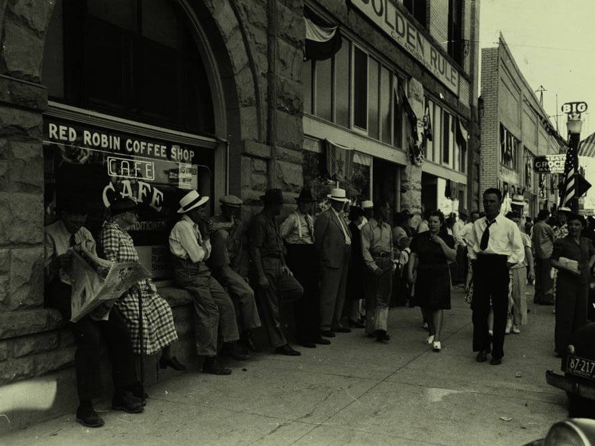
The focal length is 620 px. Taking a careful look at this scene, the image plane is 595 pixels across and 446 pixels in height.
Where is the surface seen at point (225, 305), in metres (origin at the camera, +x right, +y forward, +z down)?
(-0.81, 6.99, 0.93)

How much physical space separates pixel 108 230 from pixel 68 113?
1260mm

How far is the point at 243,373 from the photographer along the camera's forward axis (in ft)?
22.7

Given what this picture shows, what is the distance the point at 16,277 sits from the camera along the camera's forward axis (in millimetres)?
4941

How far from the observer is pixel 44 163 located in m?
5.75

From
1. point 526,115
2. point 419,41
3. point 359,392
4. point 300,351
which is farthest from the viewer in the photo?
point 526,115

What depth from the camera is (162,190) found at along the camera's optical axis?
7.30 m

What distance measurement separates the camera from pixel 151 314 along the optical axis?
5.86 metres

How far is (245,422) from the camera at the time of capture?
521 centimetres

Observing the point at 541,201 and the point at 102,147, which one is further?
the point at 541,201

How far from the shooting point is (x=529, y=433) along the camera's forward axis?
5038 millimetres

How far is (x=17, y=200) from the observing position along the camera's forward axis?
496 cm

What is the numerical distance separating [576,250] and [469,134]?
14.7 meters

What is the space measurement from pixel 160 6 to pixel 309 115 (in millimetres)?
3576

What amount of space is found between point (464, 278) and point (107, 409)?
41.4 ft

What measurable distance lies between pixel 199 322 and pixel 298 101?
13.1 ft

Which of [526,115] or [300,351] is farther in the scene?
[526,115]

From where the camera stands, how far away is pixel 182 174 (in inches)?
301

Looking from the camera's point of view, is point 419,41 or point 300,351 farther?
point 419,41

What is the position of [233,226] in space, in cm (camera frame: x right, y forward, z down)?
(-79, 768, 5)

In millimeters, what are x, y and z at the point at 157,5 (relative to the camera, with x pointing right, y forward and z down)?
(-1669, 7379, -2586)

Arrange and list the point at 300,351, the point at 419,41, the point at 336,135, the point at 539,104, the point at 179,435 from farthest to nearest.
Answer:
the point at 539,104
the point at 419,41
the point at 336,135
the point at 300,351
the point at 179,435

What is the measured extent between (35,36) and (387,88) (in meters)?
10.1
